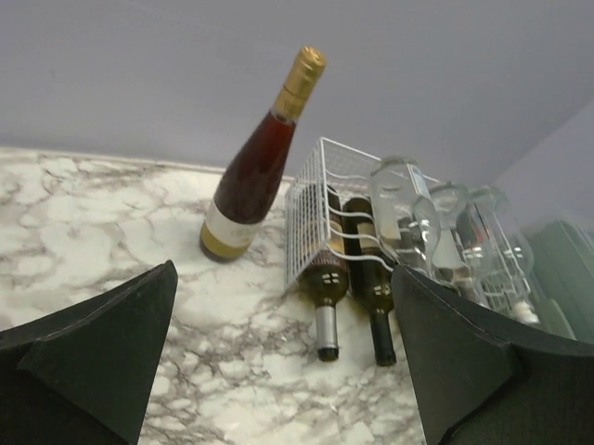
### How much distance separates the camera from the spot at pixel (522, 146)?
34.2 inches

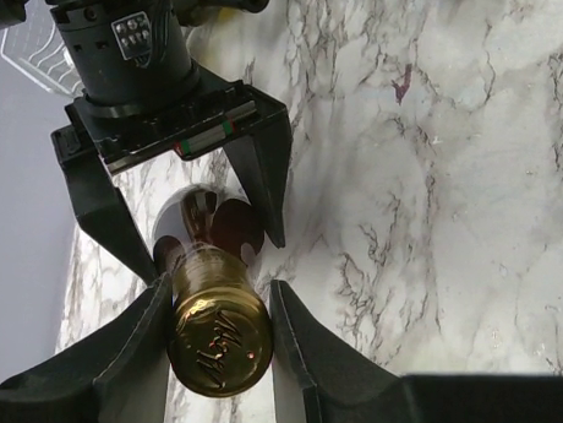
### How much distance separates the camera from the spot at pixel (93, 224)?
8.8 inches

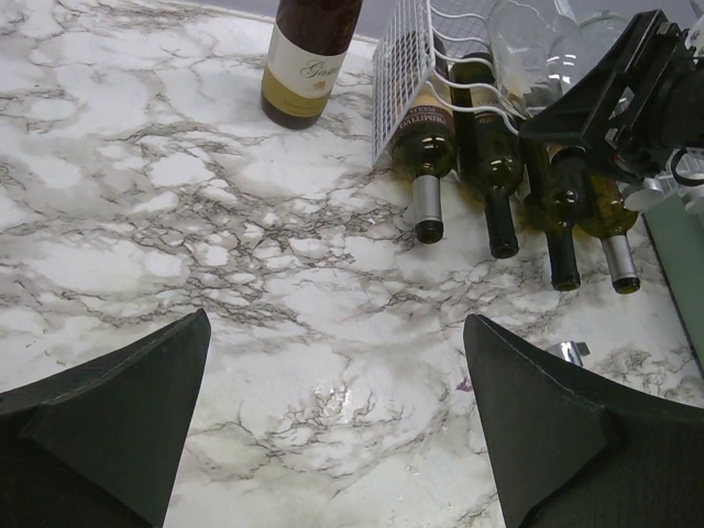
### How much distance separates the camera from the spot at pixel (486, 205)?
19.2 inches

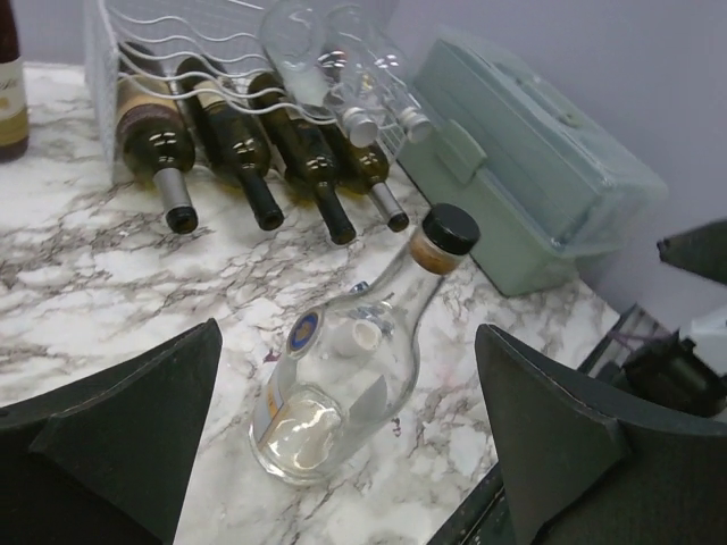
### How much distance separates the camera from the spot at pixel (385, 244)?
24.3 inches

